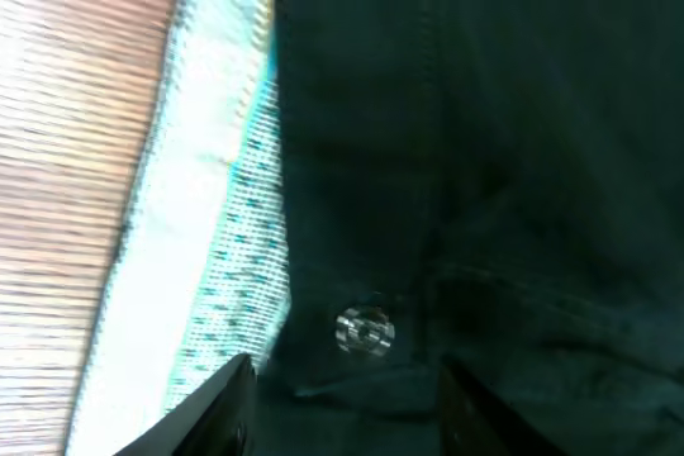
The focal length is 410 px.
how far do the fingers have to go forward to get to the black fabric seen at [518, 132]
Reply in plain English. -> About 5.5 cm.
The black fabric is the target. How far do I shift sideways and vertically to align? Reply in plain English. -> Translate 5.2 cm to the right and 4.4 cm up.
Left/right offset of the metal button with respect to the end effector? Reply in plain English. -> About 0.6 cm to the right, I think.
Ignoring left-right and up-down, how far ahead of the fingers along the gripper's pointing direction is the metal button? Reply in plain English. -> 2.7 cm.
